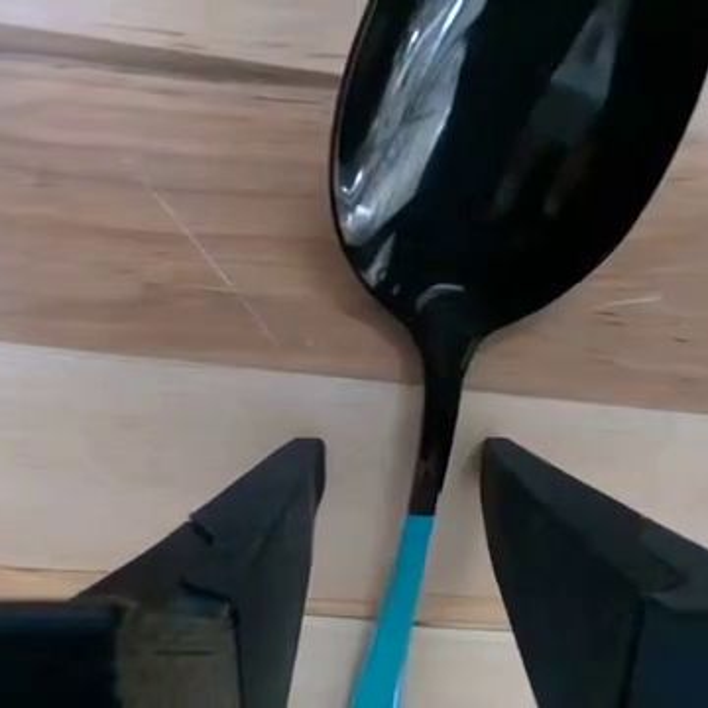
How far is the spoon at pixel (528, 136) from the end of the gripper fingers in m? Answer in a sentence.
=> The distance from the fingertips to the spoon at pixel (528, 136) is 0.056 m.
